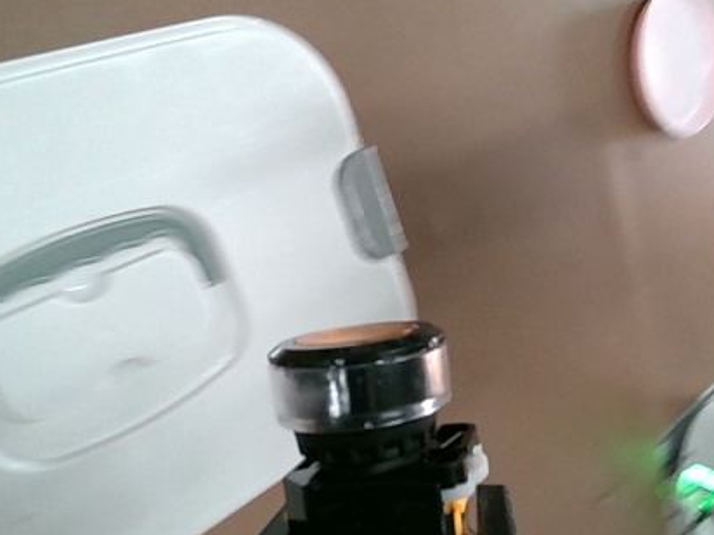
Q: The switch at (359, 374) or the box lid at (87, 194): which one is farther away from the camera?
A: box lid
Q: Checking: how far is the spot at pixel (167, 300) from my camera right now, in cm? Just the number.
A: 32.4
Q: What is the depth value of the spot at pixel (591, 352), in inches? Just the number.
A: 27.7
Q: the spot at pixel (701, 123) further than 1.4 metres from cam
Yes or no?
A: no
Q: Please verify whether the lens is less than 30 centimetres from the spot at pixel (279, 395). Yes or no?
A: yes
